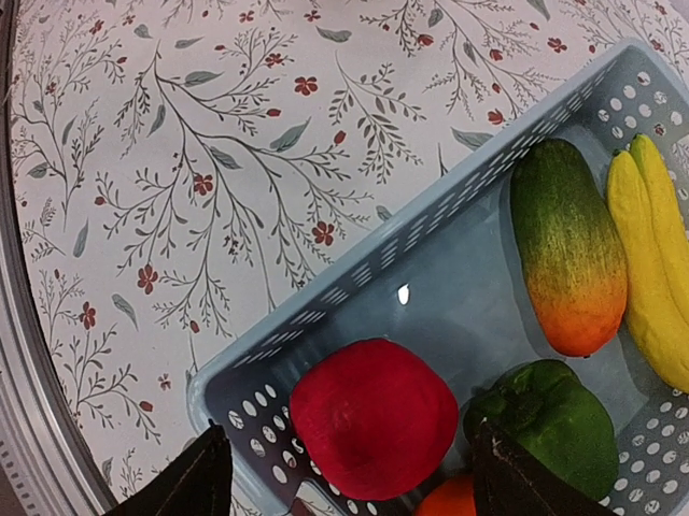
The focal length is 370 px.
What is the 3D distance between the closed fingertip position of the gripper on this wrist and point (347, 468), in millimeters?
47

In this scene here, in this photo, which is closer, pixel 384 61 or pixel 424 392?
pixel 424 392

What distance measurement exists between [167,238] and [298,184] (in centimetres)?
9.5

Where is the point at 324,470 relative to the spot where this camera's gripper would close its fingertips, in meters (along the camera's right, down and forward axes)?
(-0.010, 0.035, 0.039)

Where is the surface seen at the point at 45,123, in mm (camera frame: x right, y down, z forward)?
(-283, -125, 249)

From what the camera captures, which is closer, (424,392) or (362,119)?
(424,392)

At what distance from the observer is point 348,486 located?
0.130 metres

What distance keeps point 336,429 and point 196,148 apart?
198mm

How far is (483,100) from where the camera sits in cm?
22.1

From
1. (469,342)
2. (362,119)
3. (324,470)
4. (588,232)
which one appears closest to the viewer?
(324,470)

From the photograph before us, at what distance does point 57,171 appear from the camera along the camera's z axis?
23.9 cm

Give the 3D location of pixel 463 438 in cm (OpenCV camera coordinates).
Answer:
(6.9, 10.8, 19.2)

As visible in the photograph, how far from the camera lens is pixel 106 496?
0.203 metres

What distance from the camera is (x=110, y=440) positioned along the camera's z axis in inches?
8.14

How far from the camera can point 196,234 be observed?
0.727ft

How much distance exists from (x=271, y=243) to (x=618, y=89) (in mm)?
232

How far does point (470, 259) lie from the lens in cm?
20.6

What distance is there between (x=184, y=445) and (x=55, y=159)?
25.7cm

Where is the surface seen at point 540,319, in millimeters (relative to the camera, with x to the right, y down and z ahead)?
(103, 34, 174)

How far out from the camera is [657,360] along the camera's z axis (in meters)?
0.160

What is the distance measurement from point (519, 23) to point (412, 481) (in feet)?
1.034

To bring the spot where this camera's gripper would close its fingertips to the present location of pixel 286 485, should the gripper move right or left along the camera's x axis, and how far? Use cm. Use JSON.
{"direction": "left", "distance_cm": 2.6}

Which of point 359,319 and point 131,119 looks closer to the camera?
point 359,319

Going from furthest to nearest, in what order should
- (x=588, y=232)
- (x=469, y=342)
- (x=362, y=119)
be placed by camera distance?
(x=362, y=119), (x=469, y=342), (x=588, y=232)

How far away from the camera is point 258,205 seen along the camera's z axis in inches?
8.70

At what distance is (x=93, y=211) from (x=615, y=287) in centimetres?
33.9

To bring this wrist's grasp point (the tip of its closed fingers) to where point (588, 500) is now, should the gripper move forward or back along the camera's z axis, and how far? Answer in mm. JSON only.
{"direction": "back", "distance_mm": 44}
